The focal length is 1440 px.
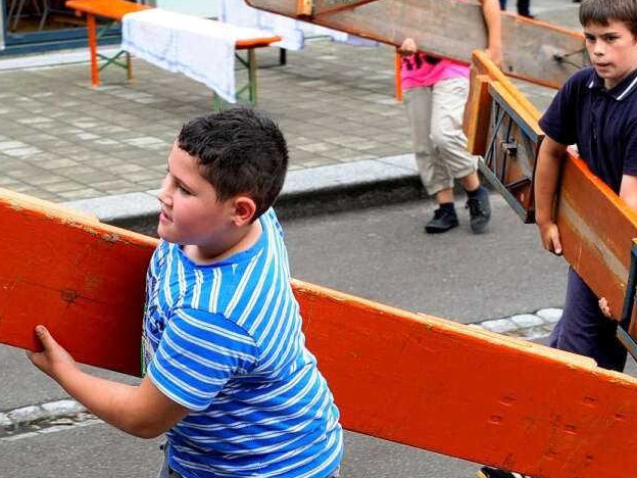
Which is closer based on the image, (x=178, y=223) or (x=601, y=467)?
(x=178, y=223)

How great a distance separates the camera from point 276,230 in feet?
9.48

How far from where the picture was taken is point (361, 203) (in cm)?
881

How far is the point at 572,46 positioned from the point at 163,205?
5398mm

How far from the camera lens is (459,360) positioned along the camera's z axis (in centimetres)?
313

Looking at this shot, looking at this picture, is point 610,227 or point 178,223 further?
point 610,227

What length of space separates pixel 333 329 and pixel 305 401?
26 cm

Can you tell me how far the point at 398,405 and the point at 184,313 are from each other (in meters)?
0.72

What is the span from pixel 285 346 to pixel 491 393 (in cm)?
64

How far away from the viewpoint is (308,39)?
1433 cm

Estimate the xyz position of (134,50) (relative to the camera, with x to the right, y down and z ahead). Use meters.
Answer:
(-1.46, -1.49, 11.46)

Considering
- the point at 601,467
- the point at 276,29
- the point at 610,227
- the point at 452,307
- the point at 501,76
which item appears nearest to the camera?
the point at 601,467

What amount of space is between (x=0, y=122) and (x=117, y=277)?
809 cm

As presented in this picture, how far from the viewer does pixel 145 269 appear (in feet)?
9.21

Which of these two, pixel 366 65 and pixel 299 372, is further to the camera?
pixel 366 65

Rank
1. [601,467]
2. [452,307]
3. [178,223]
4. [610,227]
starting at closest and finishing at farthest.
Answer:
[178,223] → [601,467] → [610,227] → [452,307]

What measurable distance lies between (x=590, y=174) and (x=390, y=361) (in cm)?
158

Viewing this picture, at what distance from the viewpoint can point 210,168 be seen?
2609mm

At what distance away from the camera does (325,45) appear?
14114mm

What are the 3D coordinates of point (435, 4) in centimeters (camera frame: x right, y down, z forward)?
(63, -127, 790)

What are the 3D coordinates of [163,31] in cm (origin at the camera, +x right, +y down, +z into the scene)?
(-117, -158, 1099)

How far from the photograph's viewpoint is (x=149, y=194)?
836 centimetres

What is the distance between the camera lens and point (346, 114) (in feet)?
35.9
